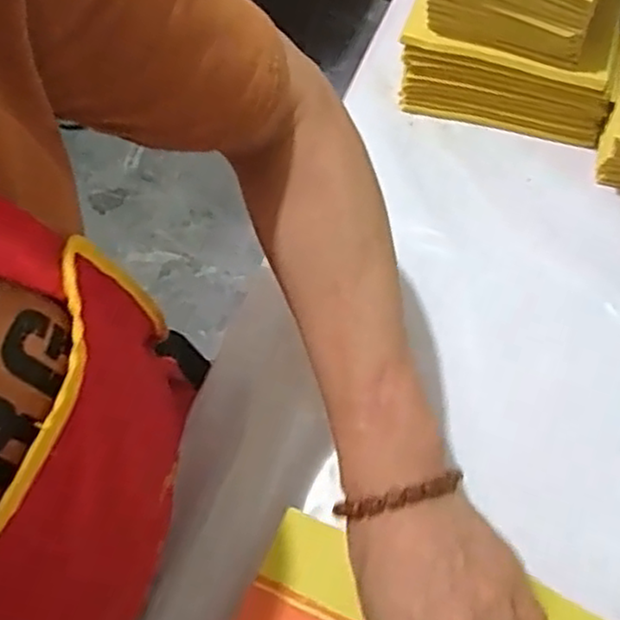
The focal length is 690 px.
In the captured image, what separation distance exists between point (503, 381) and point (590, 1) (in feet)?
0.86

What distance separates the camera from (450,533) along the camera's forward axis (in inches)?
12.44

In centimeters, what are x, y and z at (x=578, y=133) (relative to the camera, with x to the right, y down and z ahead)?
(21.9, -14.4, 52.5)

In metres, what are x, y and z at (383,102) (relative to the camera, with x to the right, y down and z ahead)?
(0.063, -0.177, 0.567)

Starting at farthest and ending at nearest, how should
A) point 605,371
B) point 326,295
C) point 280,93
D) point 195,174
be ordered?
point 195,174
point 605,371
point 326,295
point 280,93

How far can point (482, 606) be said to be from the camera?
1.006 ft

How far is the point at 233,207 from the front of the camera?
169.1 centimetres

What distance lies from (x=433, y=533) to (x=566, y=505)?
0.494 ft

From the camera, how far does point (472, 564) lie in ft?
1.02

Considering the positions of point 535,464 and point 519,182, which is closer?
point 535,464

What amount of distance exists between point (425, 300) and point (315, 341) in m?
0.16

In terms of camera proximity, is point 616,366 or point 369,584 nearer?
point 369,584

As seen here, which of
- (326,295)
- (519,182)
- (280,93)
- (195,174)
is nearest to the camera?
(280,93)

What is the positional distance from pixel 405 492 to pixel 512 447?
145 mm

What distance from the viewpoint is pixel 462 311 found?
0.48 metres

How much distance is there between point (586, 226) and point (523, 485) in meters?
0.20

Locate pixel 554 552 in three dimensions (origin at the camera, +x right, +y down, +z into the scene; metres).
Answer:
(0.148, 0.145, 0.416)

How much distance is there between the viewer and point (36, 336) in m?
0.22

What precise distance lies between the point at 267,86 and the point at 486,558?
0.752 feet

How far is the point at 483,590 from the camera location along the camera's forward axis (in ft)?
1.01

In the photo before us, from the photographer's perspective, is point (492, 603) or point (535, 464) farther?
point (535, 464)

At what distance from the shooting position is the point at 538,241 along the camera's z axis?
503 millimetres

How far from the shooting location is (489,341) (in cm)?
46.6
